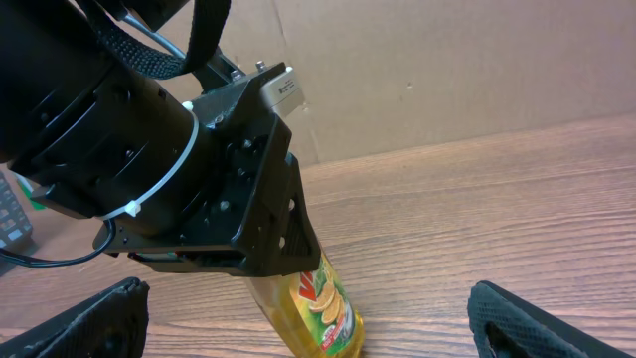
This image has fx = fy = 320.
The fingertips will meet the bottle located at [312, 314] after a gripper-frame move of 0.2 cm left, 9.0 cm down and 7.6 cm forward.
